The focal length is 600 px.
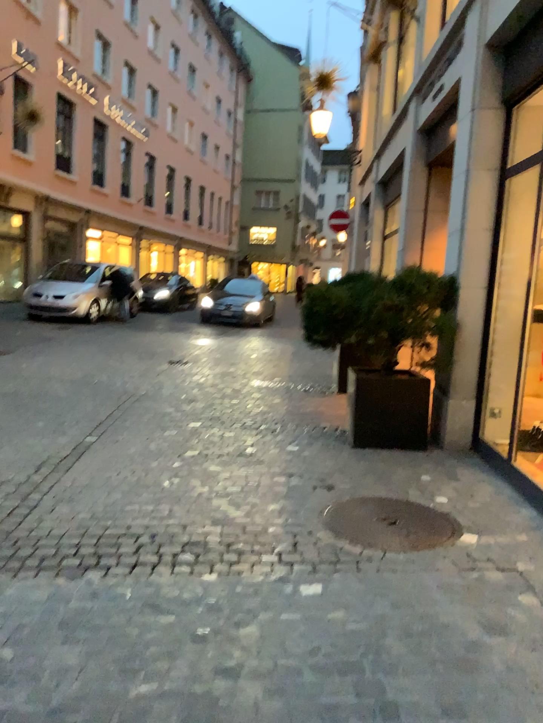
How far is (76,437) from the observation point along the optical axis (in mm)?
4855

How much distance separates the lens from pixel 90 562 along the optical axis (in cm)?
278

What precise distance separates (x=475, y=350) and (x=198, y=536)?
273 cm

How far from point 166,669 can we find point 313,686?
0.49 metres

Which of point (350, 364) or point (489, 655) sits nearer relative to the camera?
point (489, 655)

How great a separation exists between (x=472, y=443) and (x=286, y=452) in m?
1.50

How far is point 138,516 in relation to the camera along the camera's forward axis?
3.32m

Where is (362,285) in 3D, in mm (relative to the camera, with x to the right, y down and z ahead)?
(731, -546, 4789)

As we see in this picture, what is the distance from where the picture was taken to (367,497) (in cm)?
377

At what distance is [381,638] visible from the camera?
2.24 m

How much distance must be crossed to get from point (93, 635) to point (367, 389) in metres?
3.06

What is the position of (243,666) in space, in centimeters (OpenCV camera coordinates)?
(-9, 106, 203)

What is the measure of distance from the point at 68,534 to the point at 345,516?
4.92 ft

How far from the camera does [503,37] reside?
4.16 m

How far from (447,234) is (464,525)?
2.38 metres

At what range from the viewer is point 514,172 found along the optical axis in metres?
4.43

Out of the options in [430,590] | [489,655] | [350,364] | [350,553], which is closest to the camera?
[489,655]

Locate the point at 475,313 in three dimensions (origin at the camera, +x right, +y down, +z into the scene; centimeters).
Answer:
(160, -31, 468)

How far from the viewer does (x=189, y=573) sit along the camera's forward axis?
2.69 meters

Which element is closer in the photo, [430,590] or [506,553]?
[430,590]

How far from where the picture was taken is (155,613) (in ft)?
7.71

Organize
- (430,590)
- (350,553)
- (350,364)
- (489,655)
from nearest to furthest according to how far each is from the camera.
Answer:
(489,655)
(430,590)
(350,553)
(350,364)

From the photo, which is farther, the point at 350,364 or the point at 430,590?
the point at 350,364
